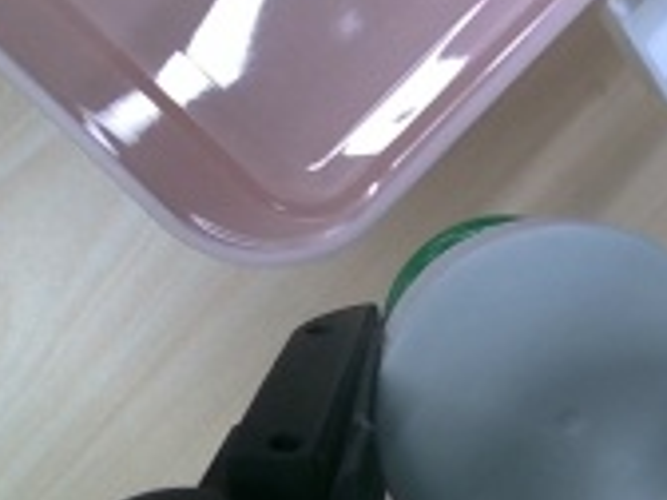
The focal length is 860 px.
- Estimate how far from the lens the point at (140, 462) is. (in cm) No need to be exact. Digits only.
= 29
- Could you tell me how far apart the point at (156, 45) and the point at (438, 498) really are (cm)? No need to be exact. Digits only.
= 21
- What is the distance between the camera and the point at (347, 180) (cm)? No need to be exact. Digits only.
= 28
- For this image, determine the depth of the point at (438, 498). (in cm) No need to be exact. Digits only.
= 9
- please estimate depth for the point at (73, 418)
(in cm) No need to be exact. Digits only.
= 28
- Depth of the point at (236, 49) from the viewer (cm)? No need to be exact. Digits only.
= 27
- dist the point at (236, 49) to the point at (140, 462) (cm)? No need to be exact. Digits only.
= 13
